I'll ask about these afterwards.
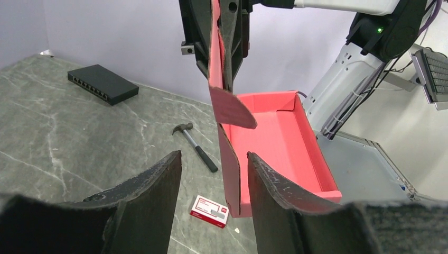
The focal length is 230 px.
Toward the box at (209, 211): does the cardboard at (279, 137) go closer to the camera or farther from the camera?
Farther

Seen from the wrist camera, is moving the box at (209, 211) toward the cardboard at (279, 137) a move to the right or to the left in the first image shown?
Right

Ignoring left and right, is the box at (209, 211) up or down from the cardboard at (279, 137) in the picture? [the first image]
Down

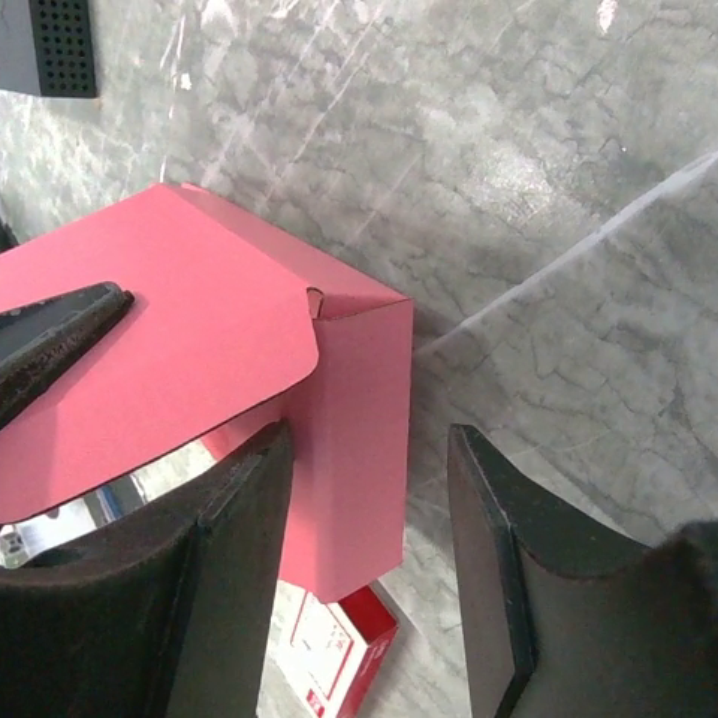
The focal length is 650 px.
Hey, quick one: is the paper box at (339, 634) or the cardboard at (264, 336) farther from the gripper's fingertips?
The paper box

